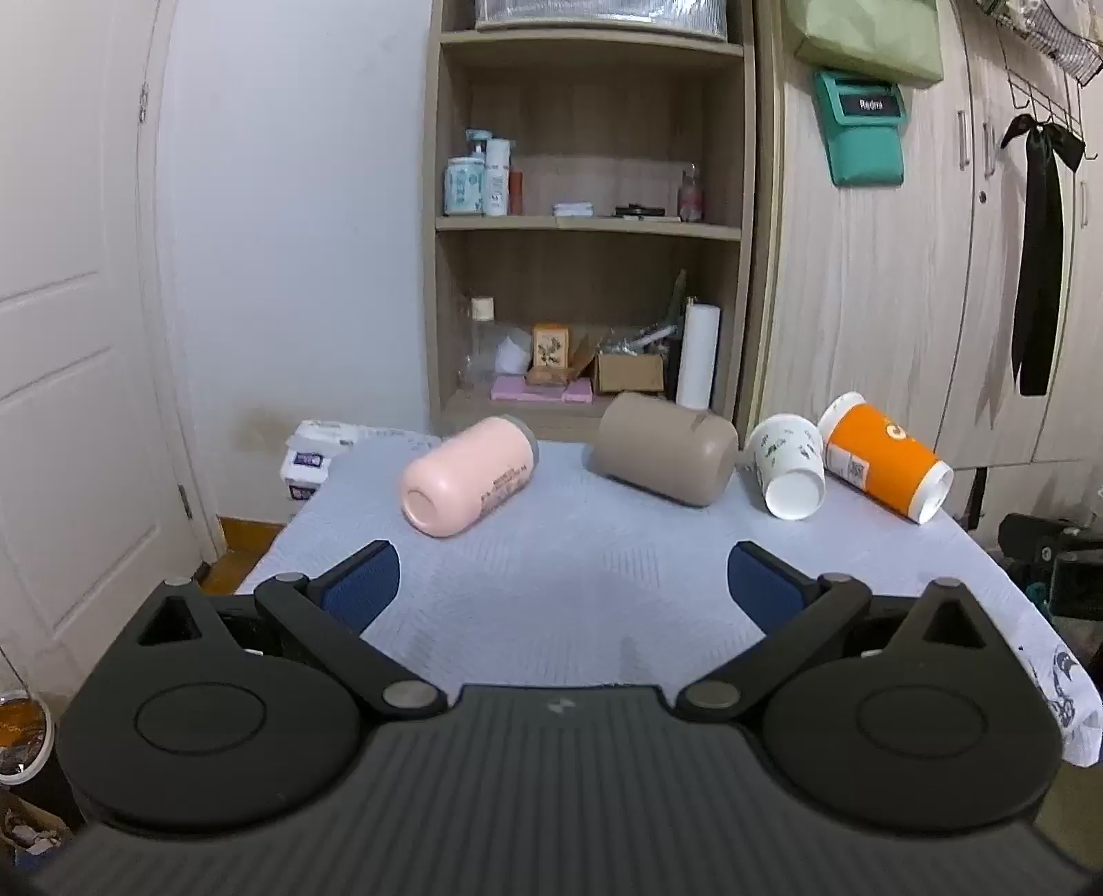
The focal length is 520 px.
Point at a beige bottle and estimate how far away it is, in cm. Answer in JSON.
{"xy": [660, 446], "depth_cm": 39.7}
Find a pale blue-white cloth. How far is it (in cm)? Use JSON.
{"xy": [591, 579], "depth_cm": 32.5}
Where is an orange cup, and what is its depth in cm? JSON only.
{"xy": [871, 452], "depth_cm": 40.8}
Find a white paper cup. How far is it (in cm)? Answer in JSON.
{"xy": [786, 443], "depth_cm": 40.1}
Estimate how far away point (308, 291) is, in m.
1.08
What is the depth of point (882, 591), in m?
0.30
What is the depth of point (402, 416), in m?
1.20
